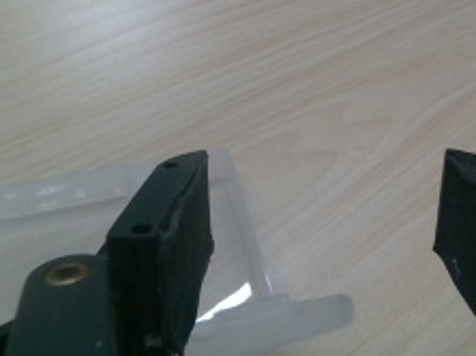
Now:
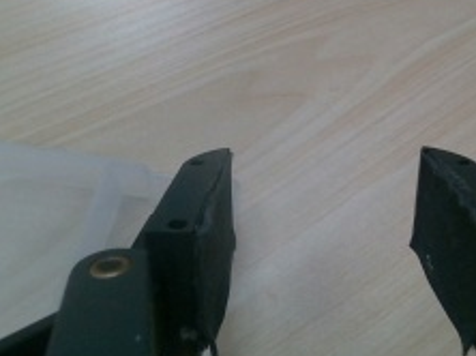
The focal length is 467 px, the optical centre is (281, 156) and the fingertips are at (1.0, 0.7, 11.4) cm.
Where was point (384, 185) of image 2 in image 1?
[411, 229]
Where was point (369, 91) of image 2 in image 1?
[391, 148]
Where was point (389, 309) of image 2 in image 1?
[422, 332]
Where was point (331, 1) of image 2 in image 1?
[351, 69]
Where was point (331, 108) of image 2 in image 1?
[360, 164]
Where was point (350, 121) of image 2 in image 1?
[377, 175]
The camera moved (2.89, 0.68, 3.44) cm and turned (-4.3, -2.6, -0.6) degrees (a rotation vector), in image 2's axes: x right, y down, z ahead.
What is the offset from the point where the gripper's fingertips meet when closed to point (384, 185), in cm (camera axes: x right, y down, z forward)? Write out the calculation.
Match in image 1: (411, 229)
Lens distortion: small
Corrected for the turn = (411, 229) rotated by (4.3, 2.6, 0.6) degrees = (432, 196)
Parallax in x = 432 - 384 = 48 px
Pixels from centre = 432 - 281 = 151 px
Depth = (focal length · move right - pixels from centre · move ahead) / parallax = (467 · 2.89 - 151 · 3.44) / 48 = (1349.63 - 519.44) / 48 = 830.19 / 48 = 17.3 cm
Right of the camera = (x - centre x) · depth / focal length = (384 - 281) · 17.3 / 467 = 3.8 cm
Down from the camera = (y - centre y) · depth / focal length = (185 - 156) · 17.3 / 467 = 1.1 cm
Offset = (right, down, depth) - fingertips = (3.8, 1.1, 17.3) - (1.0, 0.7, 11.4) = (2.8, 0.4, 5.9) cm
Is that point where the fingertips would close? no
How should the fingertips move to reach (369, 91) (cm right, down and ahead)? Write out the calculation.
Match in image 1: (391, 148)
Lens distortion: small
Corrected for the turn = (391, 148) rotated by (4.3, 2.6, 0.6) degrees = (414, 114)
Parallax in x = 414 - 369 = 45 px
Pixels from centre = 414 - 281 = 133 px
Depth = (focal length · move right - pixels from centre · move ahead) / parallax = (467 · 2.89 - 133 · 3.44) / 45 = (1349.63 - 457.52) / 45 = 892.11 / 45 = 19.8 cm
Right of the camera = (x - centre x) · depth / focal length = (369 - 281) · 19.8 / 467 = 3.7 cm
Down from the camera = (y - centre y) · depth / focal length = (91 - 156) · 19.8 / 467 = -2.8 cm
Offset = (right, down, depth) - fingertips = (3.7, -2.8, 19.8) - (1.0, 0.7, 11.4) = (2.7, -3.5, 8.4) cm
Is that point where the fingertips would close? no
